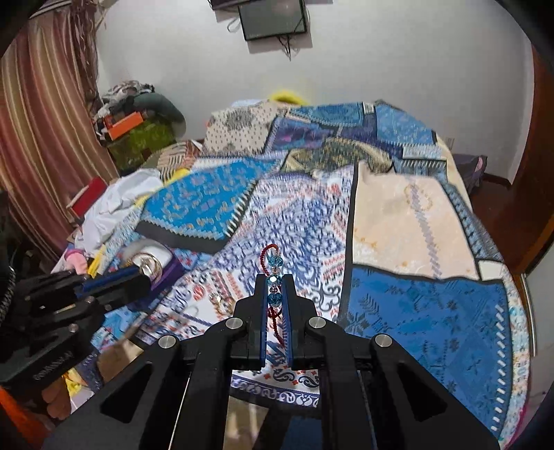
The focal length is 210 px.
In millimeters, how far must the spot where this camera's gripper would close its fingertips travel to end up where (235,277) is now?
75

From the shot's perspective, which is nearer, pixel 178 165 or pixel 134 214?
pixel 134 214

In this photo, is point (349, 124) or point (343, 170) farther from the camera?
point (349, 124)

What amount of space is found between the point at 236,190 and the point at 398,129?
1.773 feet

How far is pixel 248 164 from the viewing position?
0.464m

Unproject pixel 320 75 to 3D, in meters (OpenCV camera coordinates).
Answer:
(0.323, -0.983, 1.088)

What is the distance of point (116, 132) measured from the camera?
1.131m

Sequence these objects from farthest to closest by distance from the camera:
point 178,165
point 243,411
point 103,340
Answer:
point 178,165
point 103,340
point 243,411

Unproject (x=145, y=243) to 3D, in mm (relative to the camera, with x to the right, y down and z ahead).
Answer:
(-182, 21, 277)

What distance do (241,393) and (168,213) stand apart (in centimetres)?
31.9

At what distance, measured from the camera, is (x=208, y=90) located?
1.318m

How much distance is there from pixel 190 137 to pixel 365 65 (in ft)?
4.920

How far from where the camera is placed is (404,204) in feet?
0.834

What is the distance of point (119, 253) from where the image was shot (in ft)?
0.977

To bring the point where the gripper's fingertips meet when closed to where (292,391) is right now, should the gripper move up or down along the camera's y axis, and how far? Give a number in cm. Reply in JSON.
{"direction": "down", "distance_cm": 6.5}

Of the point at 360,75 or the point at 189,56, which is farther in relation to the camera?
the point at 189,56

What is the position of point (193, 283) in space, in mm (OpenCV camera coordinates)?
(-78, 55, 202)

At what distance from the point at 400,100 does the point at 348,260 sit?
144.7 cm

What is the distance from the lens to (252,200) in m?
0.331

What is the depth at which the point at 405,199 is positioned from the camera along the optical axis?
257 millimetres

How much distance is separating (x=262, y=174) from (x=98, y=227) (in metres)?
0.698

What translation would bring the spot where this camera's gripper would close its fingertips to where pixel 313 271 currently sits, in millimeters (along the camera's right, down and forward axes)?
(37, 1, 54)

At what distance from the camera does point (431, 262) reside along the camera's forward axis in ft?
0.588

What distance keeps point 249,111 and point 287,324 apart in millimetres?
685

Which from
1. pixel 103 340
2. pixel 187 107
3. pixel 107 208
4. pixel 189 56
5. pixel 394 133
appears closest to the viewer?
pixel 103 340

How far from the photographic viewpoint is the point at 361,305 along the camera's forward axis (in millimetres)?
154

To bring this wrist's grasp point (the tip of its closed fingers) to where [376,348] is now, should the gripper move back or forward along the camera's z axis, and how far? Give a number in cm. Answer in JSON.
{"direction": "back", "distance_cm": 6.9}
